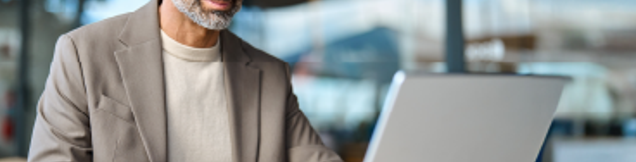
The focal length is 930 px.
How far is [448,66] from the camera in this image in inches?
189

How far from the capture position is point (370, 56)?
596 cm

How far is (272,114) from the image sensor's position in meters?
2.12

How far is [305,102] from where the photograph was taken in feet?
20.3

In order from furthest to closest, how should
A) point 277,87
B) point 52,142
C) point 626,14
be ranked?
point 626,14
point 277,87
point 52,142

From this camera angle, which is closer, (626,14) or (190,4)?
(190,4)

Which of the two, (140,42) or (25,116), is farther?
(25,116)

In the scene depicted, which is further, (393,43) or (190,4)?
(393,43)

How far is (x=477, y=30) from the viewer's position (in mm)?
5472

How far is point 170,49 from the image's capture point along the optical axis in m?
2.09

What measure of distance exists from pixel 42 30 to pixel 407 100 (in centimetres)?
739

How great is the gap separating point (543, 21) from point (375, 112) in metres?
1.13

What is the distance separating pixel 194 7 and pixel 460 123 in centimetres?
88

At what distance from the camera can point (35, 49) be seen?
8099mm

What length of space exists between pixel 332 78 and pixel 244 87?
4038mm

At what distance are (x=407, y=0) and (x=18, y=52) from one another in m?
4.11

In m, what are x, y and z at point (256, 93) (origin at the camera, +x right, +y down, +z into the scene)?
(-0.14, 0.03, 2.13)

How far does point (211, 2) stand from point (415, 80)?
92 centimetres

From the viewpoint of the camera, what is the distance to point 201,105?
2108mm

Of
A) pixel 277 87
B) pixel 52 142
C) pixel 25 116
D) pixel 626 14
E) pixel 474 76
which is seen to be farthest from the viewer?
pixel 25 116

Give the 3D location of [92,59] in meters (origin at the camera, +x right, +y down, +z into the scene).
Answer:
(-0.47, -0.04, 1.92)

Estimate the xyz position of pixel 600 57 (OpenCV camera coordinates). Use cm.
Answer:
(150, -13, 512)

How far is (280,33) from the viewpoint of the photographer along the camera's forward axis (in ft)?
21.1
